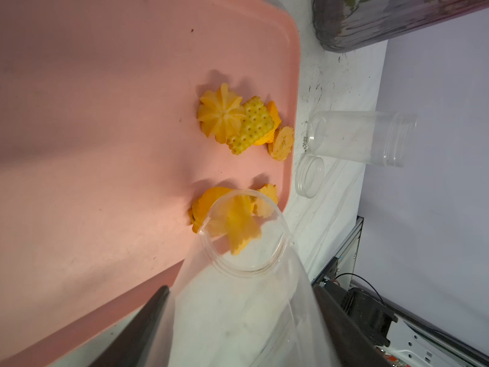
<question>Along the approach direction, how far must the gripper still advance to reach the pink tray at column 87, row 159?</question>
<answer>Close to 2.3 inches.</answer>
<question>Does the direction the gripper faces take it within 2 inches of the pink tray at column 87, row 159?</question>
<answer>No</answer>
